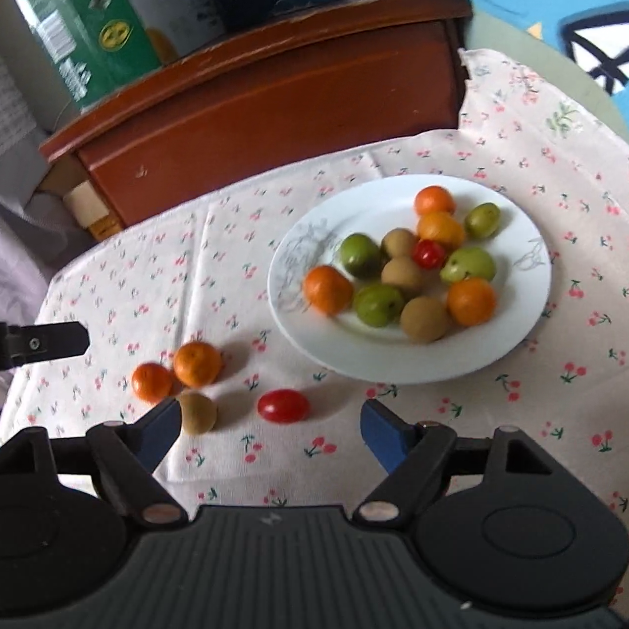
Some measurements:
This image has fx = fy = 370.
**Sorting detections by x descending, would the brown fruit at column 201, row 412 come before or after an object sitting exactly at the image centre?**
after

**If you stood in front of the camera facing into its lens, which hand would be on the side of the brown fruit at column 201, row 412: left or right?**
right

**To put the white plate at column 518, row 327 dead centre, is aiming the camera a bit more to the right the correct fix?**
yes

